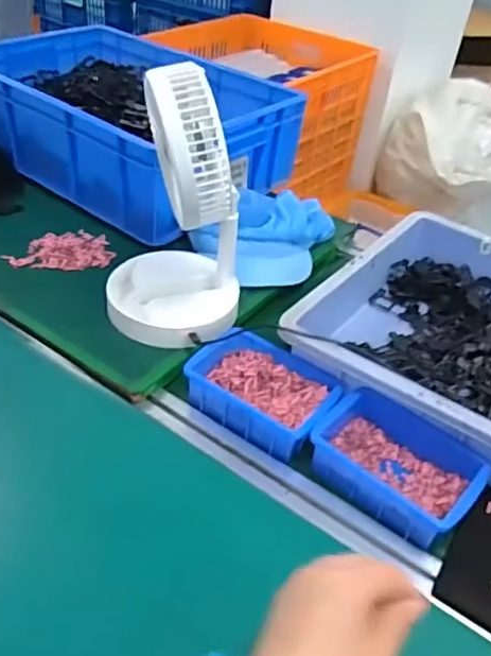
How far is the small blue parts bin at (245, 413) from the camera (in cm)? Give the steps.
Endpoints: (196, 351), (316, 424)
Actual span ≈ 15.2 cm
Apparent span = √((316 − 196)² + (424 − 351)²) = 140 px
Focal length ≈ 610 px
Depth = focal length × actual span / apparent span = 610 × 15.2 / 140 = 66.2 cm
